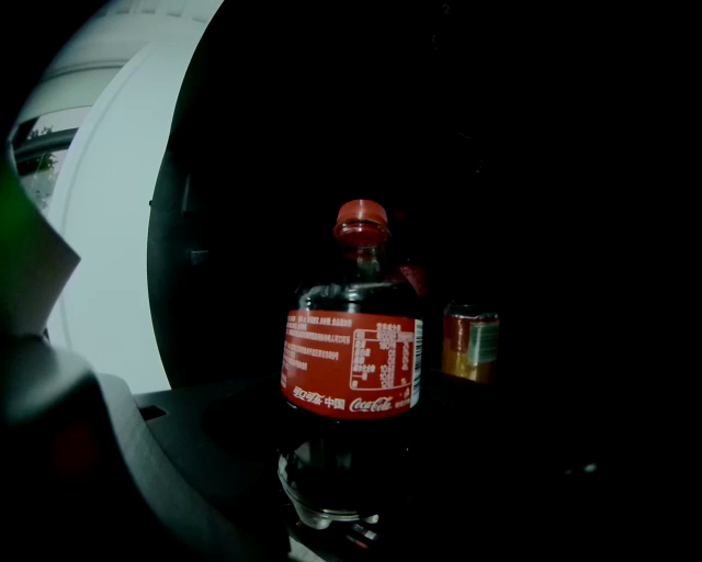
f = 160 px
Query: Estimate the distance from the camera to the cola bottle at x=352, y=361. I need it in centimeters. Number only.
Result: 6.1
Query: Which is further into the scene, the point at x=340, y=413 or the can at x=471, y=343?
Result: can at x=471, y=343
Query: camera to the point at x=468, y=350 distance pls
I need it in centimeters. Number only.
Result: 11.6
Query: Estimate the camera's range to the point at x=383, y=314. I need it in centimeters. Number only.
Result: 6.9
